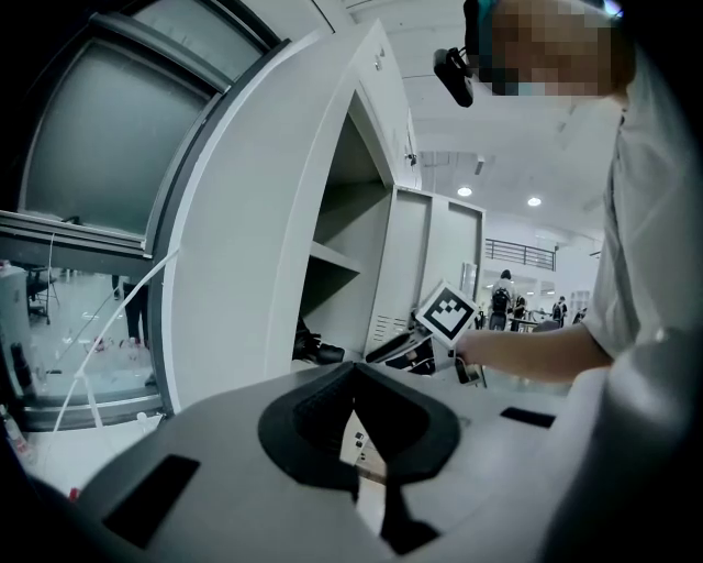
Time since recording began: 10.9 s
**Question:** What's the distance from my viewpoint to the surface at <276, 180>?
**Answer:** As far as I can tell, the surface at <276, 180> is 12.1 cm from the camera.

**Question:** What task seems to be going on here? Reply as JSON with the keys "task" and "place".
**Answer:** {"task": "handling items at a storage cabinet with hand-held grippers", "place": "large indoor room"}

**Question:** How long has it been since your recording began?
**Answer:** 10.9 s

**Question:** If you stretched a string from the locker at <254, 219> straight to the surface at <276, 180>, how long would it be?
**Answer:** Straight-line distance, the locker at <254, 219> to the surface at <276, 180>: 3.8 cm.

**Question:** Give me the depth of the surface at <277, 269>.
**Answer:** The camera depth at the surface at <277, 269> is 11.5 cm.

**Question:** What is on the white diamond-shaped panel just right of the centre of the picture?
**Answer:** A black-and-white square marker

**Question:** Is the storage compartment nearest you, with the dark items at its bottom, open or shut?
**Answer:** Open

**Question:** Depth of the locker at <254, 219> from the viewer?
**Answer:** In this image, the depth of the locker at <254, 219> is roughly 12.3 cm.

